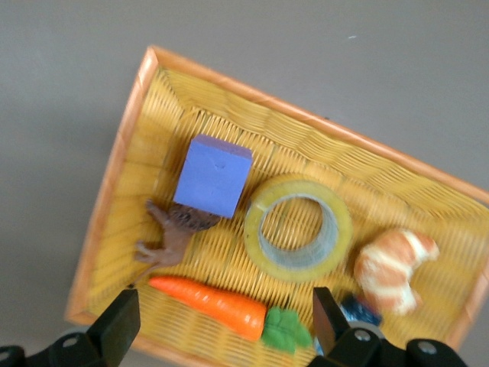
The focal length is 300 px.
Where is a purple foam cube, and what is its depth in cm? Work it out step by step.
Location: (218, 164)
Edges: (184, 166), (243, 185)
Apparent size = √((243 − 184)² + (185 − 166)²) = 62 px
Actual size ≈ 5.8 cm
Depth = focal length × actual size ÷ apparent size = 300 × 5.8 ÷ 62 = 28.1 cm
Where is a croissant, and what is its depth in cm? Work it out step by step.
Location: (386, 264)
Edges: (377, 310), (407, 230)
Apparent size = √((407 − 377)² + (310 − 230)²) = 85 px
Actual size ≈ 9.5 cm
Depth = focal length × actual size ÷ apparent size = 300 × 9.5 ÷ 85 = 33.5 cm
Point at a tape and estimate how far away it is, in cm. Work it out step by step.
Location: (304, 264)
Edges: (247, 215), (350, 244)
Apparent size = √((350 − 247)² + (244 − 215)²) = 107 px
Actual size ≈ 11.1 cm
Depth = focal length × actual size ÷ apparent size = 300 × 11.1 ÷ 107 = 31.1 cm
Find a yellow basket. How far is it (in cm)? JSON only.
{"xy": [180, 99], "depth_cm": 30.1}
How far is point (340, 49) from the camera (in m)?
0.322
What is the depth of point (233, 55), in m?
0.321
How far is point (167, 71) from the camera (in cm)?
26.1
